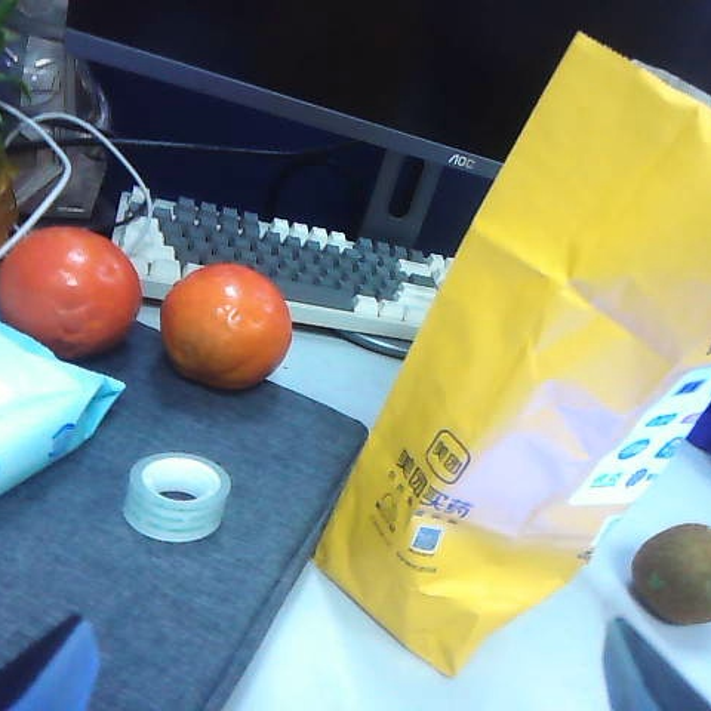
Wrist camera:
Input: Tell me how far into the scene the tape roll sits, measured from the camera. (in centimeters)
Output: 33.3
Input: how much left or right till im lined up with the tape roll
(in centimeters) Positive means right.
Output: -10.8
